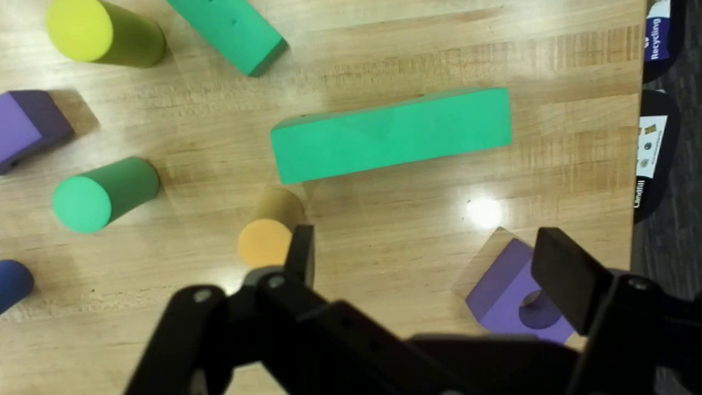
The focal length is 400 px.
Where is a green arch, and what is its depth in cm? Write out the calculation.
Location: (390, 134)
Endpoints: (274, 154), (509, 112)
Size in pixels = sqrt((509 - 274)**2 + (154 - 112)**2) = 239 px
Actual size ~ 15.0 cm
Distance = focal length * actual size / size in pixels = 400 * 15.0 / 239 = 25.1 cm
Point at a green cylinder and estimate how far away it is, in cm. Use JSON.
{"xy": [104, 195], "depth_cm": 25.8}
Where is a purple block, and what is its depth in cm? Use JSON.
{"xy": [505, 304], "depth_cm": 32.9}
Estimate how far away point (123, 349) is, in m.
0.370
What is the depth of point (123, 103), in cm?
31.6
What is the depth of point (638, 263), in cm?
153.1
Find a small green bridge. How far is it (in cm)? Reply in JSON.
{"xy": [230, 33], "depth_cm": 27.1}
